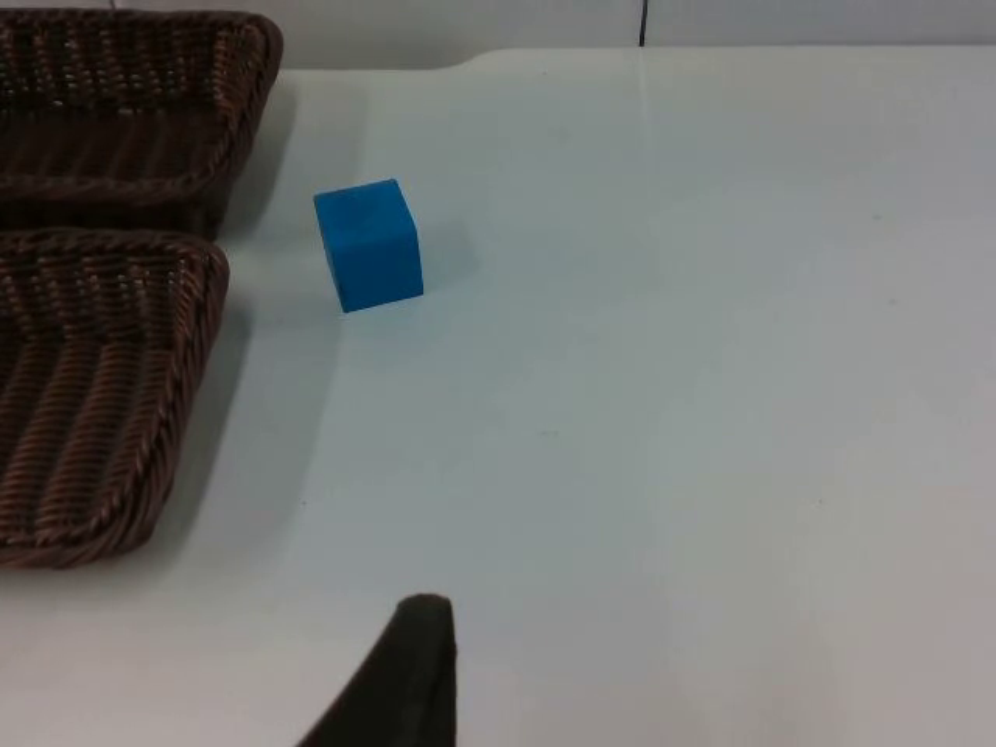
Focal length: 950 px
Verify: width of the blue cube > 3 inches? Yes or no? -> no
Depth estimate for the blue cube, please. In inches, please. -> 20.2
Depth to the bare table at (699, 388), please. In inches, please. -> 19.8
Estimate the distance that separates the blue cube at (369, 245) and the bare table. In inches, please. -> 7.6
